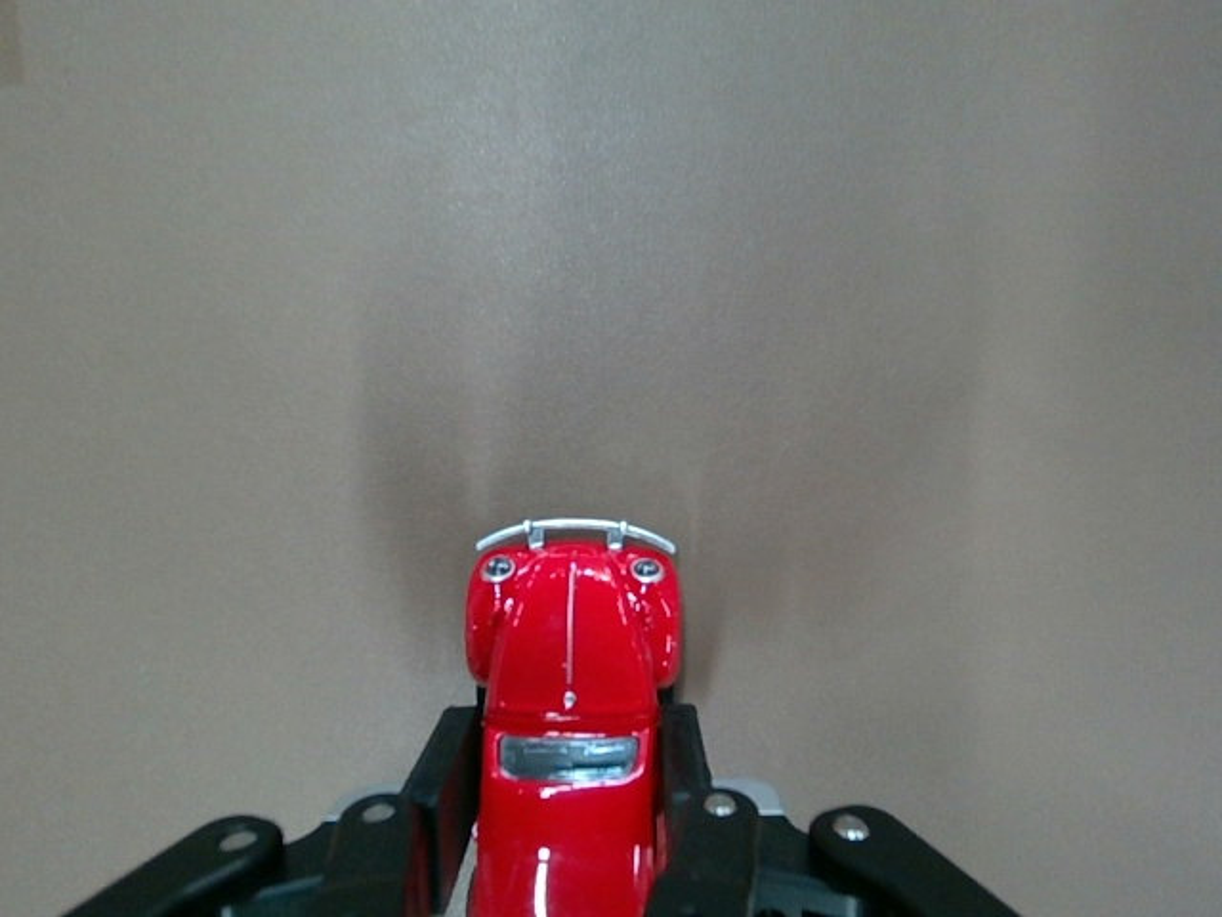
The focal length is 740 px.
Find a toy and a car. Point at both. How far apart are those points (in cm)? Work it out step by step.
Toy: at (575, 755), depth ≈ 13.5 cm
Car: at (575, 616), depth ≈ 14.2 cm
Difference in the image plane ≈ 2.4 cm
Depth difference = 14.2 − 13.5 = 0.7 cm
Distance = √(difference in the image plane² + depth difference²) = √(2.4² + 0.7²) = 2.5 cm
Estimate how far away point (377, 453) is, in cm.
16.4
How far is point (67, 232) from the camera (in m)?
0.161
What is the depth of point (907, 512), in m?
0.164
